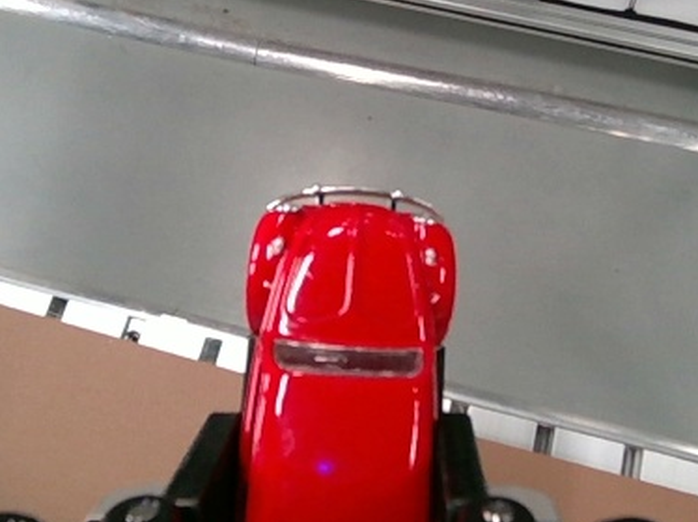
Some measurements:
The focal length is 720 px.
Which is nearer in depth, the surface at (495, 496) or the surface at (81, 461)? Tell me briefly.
The surface at (495, 496), I think.

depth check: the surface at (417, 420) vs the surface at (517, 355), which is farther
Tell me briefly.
Probably the surface at (517, 355).

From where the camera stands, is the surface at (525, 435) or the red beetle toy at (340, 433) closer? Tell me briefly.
That would be the red beetle toy at (340, 433).

